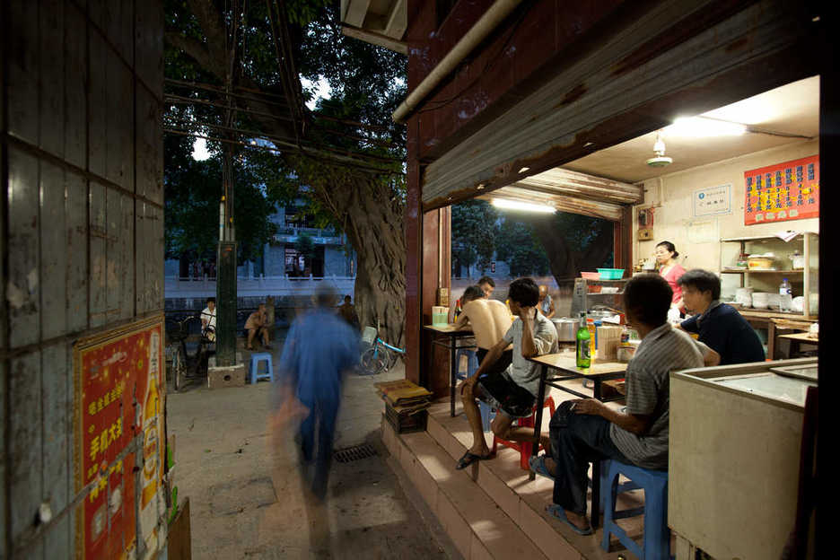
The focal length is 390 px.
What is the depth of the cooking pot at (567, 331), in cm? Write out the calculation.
Edges: (551, 320), (579, 320)
Real span ≈ 31.4 cm
Span in pixels = 579 − 551 = 28 px
Distance from the camera = focal length × real span / span in pixels = 390 × 31.4 / 28 = 437.4 cm
